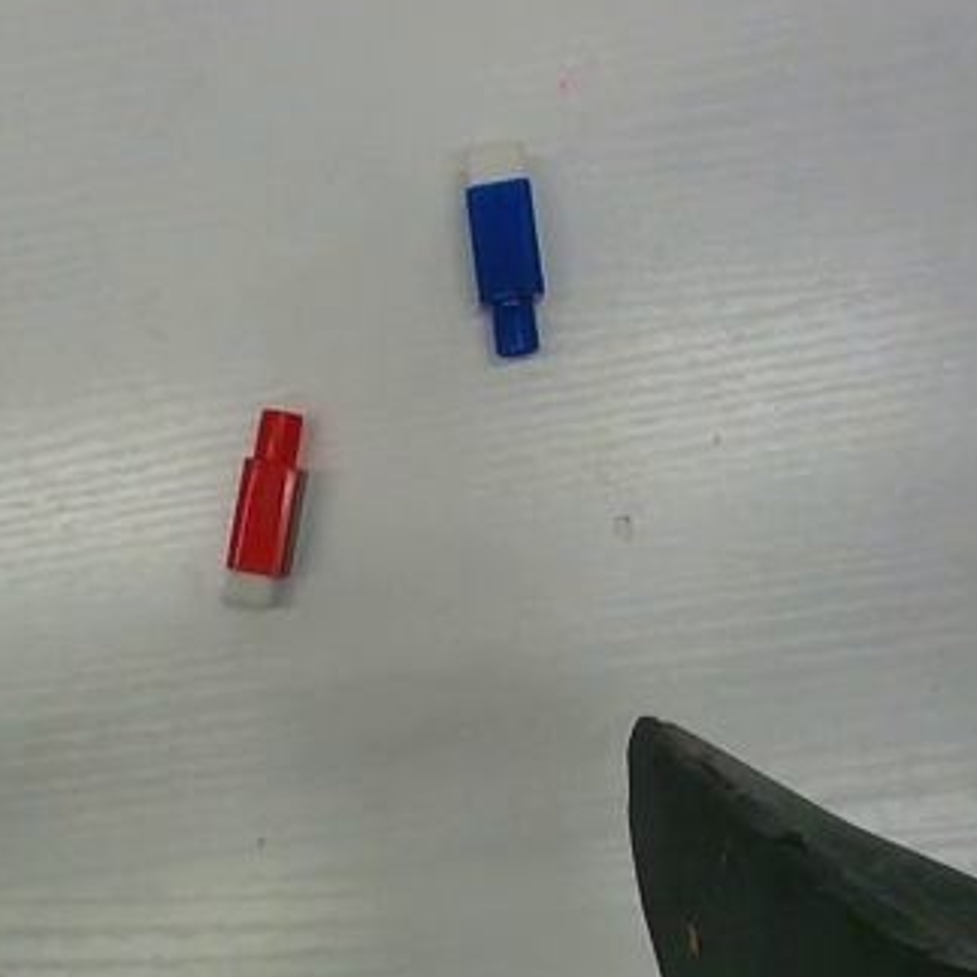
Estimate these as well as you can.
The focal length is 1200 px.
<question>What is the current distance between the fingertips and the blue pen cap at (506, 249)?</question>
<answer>~12.8 cm</answer>
